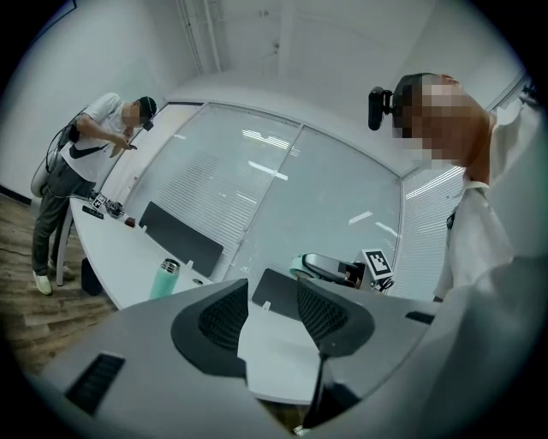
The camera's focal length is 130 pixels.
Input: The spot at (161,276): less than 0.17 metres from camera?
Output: no
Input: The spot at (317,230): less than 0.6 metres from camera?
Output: no
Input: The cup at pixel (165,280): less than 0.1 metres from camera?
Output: no
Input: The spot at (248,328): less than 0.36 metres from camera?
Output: no
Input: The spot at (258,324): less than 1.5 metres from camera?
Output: yes
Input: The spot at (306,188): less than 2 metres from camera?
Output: yes
